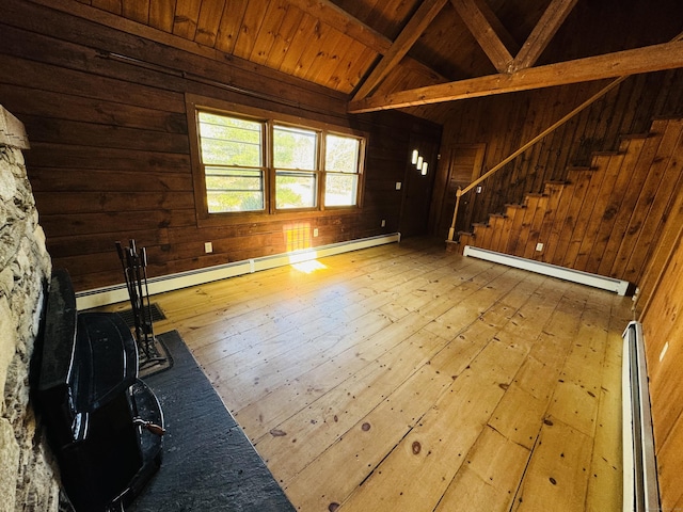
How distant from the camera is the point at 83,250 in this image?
229cm

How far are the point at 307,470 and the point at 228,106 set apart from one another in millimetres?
3147

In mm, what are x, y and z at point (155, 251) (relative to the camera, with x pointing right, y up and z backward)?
(-1856, 48, -2654)

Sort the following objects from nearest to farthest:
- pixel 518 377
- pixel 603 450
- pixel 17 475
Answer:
pixel 17 475
pixel 603 450
pixel 518 377

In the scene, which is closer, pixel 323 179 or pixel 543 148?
pixel 323 179

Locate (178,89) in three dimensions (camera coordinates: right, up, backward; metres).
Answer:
(-1.51, 1.55, -2.48)

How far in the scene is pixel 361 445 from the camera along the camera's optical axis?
1.33 meters

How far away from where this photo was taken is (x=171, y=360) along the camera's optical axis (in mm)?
1817

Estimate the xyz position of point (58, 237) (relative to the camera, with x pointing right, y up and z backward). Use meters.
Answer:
(-2.30, 0.15, -2.16)

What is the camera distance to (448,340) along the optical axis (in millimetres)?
2199

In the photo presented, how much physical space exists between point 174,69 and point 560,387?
3981mm

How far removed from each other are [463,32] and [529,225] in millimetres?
2939

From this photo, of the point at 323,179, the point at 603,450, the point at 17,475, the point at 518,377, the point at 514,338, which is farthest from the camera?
the point at 323,179

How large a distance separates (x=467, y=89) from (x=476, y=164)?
2.94m

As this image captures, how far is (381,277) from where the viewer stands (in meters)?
3.47

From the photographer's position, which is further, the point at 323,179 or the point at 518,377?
the point at 323,179

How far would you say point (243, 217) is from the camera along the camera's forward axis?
3184 mm

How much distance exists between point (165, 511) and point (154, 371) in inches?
34.8

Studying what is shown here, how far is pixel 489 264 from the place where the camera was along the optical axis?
4.30 meters

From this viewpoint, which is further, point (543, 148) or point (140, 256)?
point (543, 148)

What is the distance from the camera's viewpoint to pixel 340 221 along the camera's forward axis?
14.2 feet

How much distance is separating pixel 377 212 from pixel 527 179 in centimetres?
280

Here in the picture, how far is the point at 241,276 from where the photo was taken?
3.28 m
